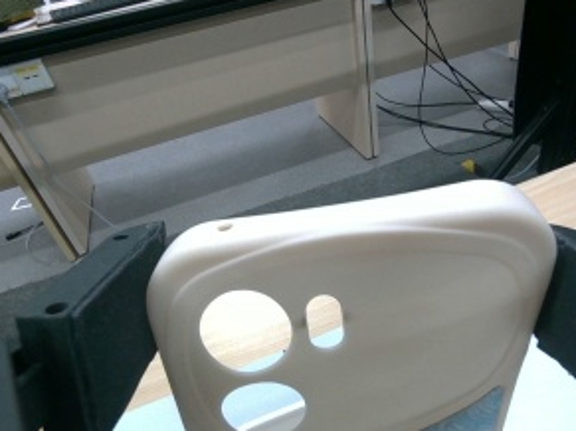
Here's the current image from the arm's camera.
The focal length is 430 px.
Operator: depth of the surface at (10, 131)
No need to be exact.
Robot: 4 feet
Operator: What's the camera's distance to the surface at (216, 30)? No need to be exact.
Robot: 4 feet
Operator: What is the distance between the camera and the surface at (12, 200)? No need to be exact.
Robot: 7 feet
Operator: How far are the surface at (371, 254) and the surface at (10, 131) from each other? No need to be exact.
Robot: 5 feet
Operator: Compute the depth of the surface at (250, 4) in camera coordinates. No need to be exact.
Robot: 3 feet
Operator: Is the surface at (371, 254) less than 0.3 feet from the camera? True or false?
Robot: true
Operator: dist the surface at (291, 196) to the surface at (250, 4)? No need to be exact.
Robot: 3 feet
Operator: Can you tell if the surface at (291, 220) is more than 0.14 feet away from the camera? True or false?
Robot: true
